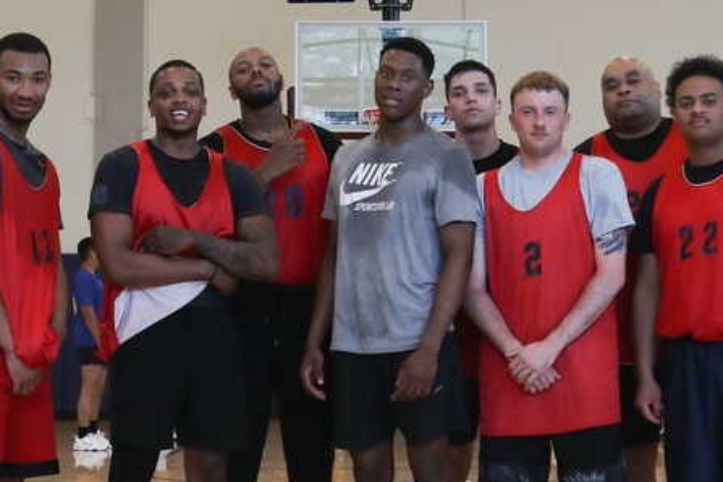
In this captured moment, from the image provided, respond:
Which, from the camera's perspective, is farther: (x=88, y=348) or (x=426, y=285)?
(x=88, y=348)

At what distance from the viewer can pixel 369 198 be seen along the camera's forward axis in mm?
4260

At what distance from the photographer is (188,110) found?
13.9 feet

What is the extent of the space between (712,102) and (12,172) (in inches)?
80.3

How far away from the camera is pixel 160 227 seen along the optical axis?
415cm

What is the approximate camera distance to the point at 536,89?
4.35 m

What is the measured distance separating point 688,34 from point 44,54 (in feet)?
40.3

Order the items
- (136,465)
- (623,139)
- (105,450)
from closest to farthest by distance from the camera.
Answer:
(136,465) → (623,139) → (105,450)

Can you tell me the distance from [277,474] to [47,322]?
21.4ft

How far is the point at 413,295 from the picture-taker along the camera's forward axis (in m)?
4.17

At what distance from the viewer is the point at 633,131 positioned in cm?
481

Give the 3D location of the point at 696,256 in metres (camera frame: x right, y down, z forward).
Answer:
(0.97, 0.05, 4.19)

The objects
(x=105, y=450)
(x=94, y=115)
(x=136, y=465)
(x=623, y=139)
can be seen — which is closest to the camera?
(x=136, y=465)

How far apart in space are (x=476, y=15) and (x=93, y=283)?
5.75 m

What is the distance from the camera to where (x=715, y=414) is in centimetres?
415

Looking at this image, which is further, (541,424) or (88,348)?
(88,348)

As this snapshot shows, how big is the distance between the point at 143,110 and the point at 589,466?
1192cm

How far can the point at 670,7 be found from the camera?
15495 millimetres

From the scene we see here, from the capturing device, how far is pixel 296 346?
4.57 meters

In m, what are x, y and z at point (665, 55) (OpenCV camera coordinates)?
(3.24, -1.96, 15.44)

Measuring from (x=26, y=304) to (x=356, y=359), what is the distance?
98 centimetres

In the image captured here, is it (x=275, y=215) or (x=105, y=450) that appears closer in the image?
(x=275, y=215)

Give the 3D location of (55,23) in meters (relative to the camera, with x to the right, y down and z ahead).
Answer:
(-3.32, -2.35, 15.45)
